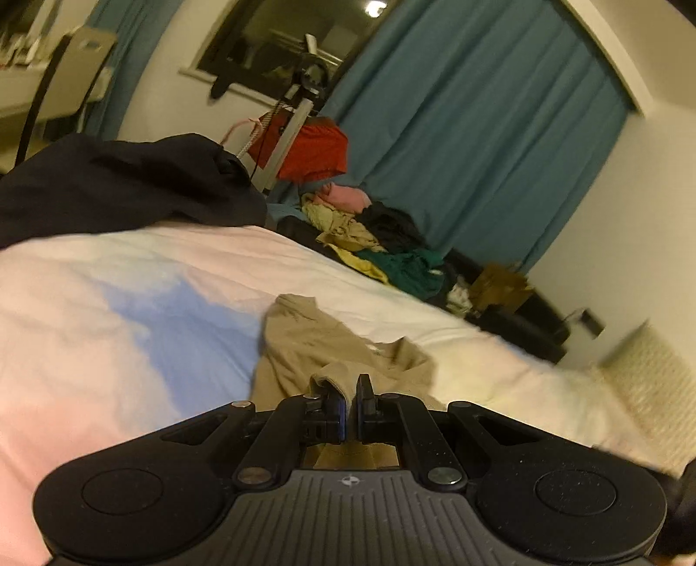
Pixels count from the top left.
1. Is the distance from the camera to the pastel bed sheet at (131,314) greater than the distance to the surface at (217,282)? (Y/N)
N
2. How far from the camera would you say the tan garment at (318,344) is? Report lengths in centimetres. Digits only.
35.5
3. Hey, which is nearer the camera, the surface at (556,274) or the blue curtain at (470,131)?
blue curtain at (470,131)
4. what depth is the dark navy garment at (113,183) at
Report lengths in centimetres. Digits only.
33.5
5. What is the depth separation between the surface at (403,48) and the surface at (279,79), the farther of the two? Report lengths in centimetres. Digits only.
17.3
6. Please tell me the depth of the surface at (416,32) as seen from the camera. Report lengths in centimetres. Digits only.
109.7
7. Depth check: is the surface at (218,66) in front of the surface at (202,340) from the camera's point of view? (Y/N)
N
